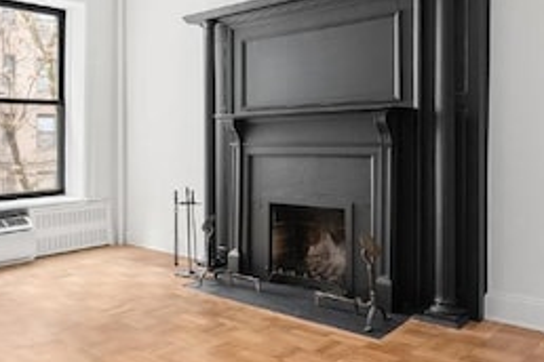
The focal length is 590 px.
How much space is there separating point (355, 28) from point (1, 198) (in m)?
3.55

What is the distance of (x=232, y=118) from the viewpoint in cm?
451

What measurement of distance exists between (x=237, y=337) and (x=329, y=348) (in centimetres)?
50

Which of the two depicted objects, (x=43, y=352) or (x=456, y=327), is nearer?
(x=43, y=352)

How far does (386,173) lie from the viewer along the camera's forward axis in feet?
12.6

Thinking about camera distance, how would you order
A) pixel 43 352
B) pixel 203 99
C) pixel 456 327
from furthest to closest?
pixel 203 99 → pixel 456 327 → pixel 43 352

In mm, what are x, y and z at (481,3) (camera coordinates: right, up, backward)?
(1173, 1047, -3596)

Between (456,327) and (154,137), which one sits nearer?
(456,327)

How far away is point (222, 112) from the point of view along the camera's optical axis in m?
4.62

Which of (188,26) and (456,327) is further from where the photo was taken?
(188,26)

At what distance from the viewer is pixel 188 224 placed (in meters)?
5.31

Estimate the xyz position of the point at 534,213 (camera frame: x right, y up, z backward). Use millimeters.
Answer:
(1430, -157, -3692)

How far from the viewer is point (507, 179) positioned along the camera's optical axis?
3.75 meters

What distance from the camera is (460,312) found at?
3778 millimetres

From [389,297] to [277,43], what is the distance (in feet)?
6.18

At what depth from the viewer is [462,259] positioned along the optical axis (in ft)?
12.5

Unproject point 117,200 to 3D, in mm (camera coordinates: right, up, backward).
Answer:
(-1621, -196, -5945)

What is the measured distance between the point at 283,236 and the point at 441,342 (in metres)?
1.41

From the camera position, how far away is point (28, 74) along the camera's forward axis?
17.8ft

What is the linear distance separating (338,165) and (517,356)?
1480 mm

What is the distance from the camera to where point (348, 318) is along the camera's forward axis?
377 cm

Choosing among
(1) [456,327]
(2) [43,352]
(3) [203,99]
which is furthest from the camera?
(3) [203,99]

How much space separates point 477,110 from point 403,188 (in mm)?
624
